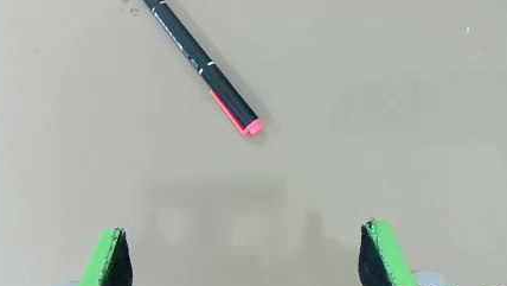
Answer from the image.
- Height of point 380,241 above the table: 11.5 cm
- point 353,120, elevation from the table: 0.0 cm
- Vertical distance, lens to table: 24.8 cm
